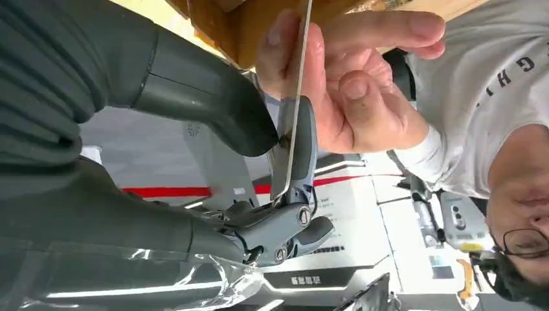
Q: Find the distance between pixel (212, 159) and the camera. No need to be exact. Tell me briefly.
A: From where the picture was taken, pixel (212, 159) is about 1.3 meters away.
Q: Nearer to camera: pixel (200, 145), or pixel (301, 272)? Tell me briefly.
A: Of pixel (200, 145) and pixel (301, 272), the one in front from the camera's view is pixel (200, 145).
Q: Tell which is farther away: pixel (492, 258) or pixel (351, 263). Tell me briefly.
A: Depth comparison of pixel (492, 258) and pixel (351, 263): the farther is pixel (351, 263).
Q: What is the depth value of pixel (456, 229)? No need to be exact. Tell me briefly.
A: In this image, the depth of pixel (456, 229) is roughly 1.5 meters.
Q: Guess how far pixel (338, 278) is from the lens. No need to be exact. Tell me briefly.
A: Measured from the camera, pixel (338, 278) is 4.5 meters away.
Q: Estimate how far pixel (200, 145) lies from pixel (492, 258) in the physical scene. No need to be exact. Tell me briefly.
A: In the real scene, pixel (492, 258) and pixel (200, 145) are separated by 1.6 meters, point to point.
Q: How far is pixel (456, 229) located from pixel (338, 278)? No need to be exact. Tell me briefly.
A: The estimated distance from pixel (338, 278) to pixel (456, 229) is 3.4 meters.
